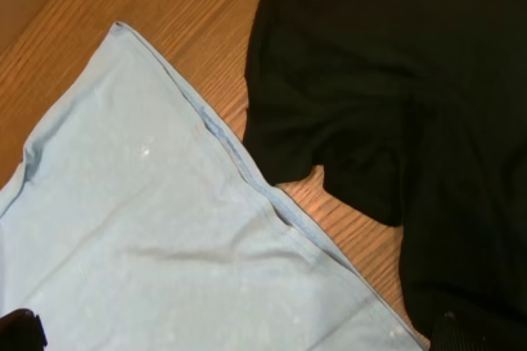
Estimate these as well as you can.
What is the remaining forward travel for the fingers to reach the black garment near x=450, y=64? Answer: In the gripper's forward direction, the gap from the tips to the black garment near x=450, y=64 measures 29.1cm.
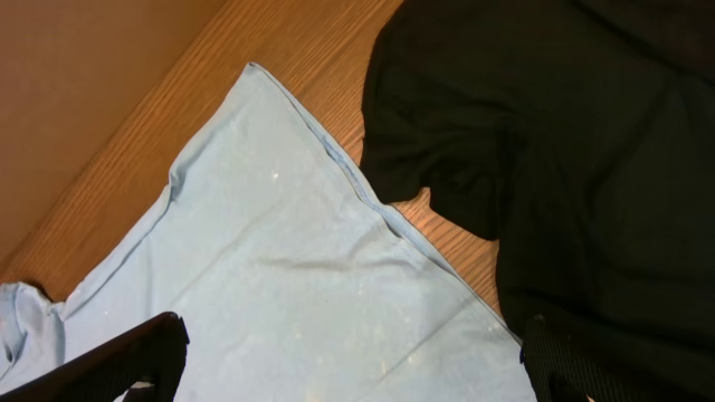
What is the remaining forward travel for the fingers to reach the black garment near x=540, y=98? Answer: In the gripper's forward direction, the gap from the tips to the black garment near x=540, y=98 measures 29.2cm.
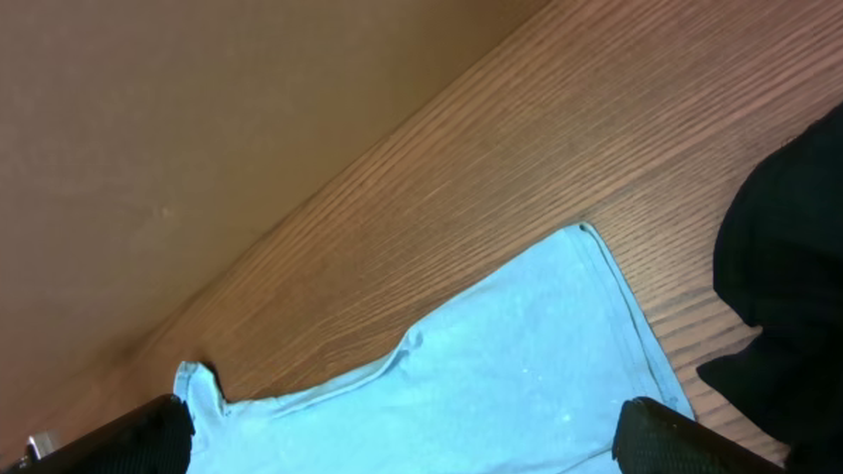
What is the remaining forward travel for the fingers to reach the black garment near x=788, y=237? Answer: In the gripper's forward direction, the gap from the tips to the black garment near x=788, y=237 measures 17.6cm.
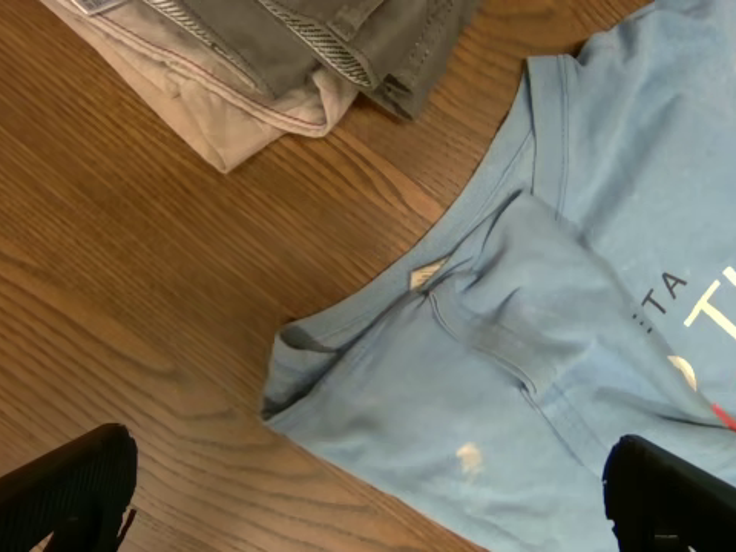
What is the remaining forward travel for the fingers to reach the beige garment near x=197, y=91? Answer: In the gripper's forward direction, the gap from the tips to the beige garment near x=197, y=91 measures 19.1cm.
